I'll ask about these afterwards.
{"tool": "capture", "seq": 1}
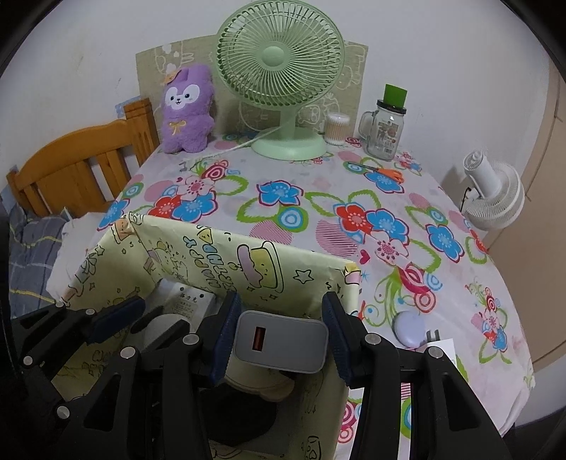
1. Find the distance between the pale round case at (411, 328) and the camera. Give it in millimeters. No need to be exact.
Its depth is about 192 mm.
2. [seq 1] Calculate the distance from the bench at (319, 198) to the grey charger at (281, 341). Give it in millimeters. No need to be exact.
My estimate is 271 mm.
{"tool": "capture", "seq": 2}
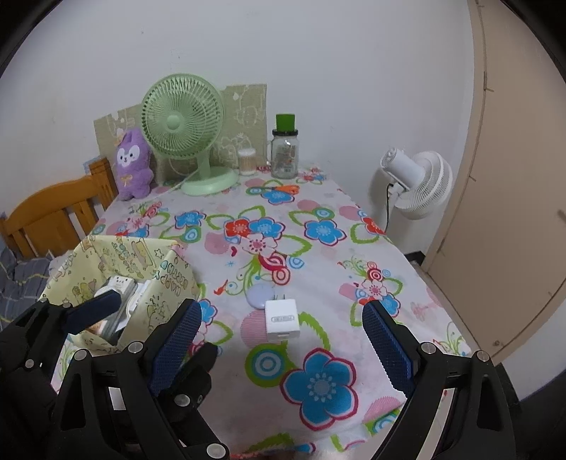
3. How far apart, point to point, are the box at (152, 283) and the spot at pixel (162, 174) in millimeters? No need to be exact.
The distance is about 589 mm.
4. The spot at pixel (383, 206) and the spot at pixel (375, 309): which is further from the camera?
The spot at pixel (383, 206) is more distant.
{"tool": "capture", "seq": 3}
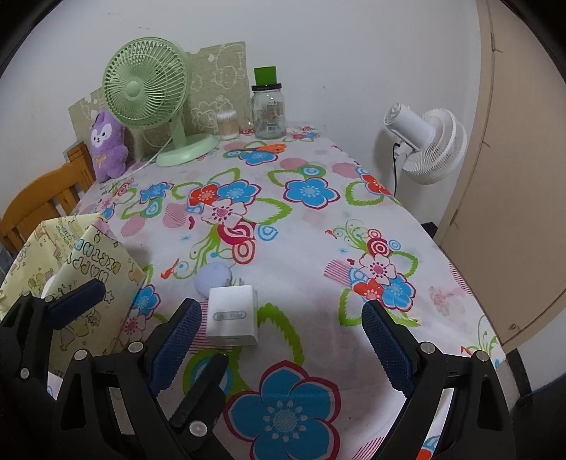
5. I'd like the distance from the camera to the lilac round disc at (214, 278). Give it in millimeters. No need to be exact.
The depth is 210 mm.
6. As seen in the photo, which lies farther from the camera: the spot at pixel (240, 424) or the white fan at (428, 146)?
My answer is the white fan at (428, 146).
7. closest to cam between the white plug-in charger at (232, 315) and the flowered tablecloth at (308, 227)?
The closer one is the white plug-in charger.
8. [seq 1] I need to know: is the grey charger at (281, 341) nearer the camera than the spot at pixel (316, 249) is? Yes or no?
Yes
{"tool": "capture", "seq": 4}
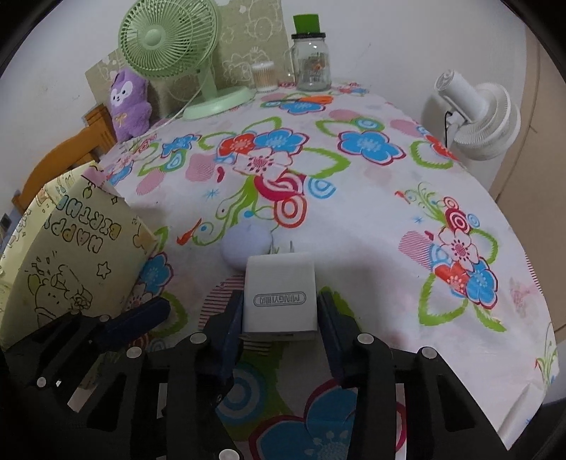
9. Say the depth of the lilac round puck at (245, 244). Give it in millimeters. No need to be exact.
It's about 153 mm away.
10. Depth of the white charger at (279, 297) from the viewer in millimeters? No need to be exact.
Estimated at 110 mm.
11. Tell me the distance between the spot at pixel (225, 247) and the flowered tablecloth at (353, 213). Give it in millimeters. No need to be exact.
Around 102 mm.
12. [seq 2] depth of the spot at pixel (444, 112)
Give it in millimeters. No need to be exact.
It's roughly 665 mm from the lens.
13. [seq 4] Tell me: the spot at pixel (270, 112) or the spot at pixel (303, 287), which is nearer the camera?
It's the spot at pixel (303, 287).
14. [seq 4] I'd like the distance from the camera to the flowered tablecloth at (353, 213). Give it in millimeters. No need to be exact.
Close to 164 mm.
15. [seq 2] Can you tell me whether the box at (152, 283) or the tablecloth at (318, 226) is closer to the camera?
Going with the box.
